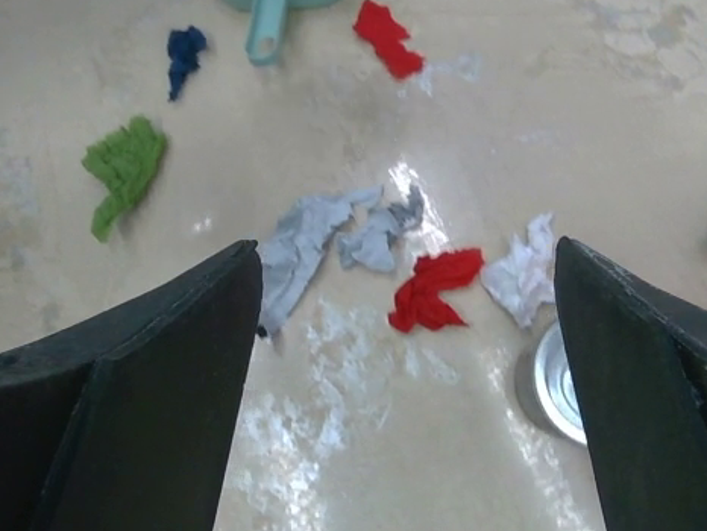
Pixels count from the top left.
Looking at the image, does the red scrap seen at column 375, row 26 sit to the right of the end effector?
no

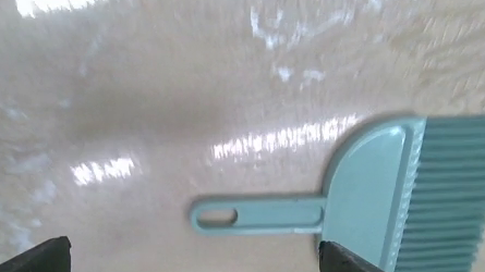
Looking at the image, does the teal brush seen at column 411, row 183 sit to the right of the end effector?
yes

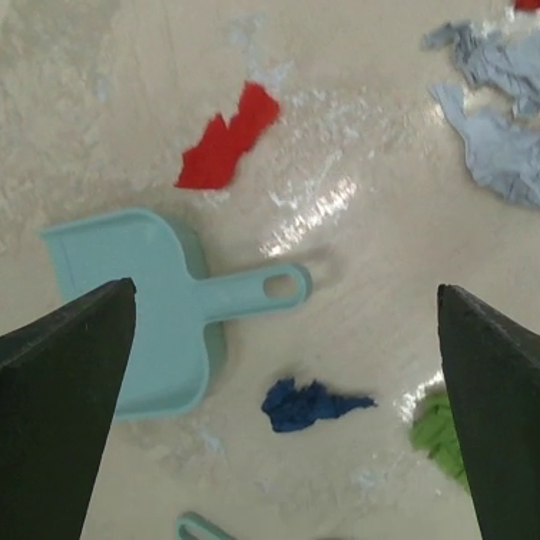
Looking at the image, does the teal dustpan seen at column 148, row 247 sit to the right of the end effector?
no

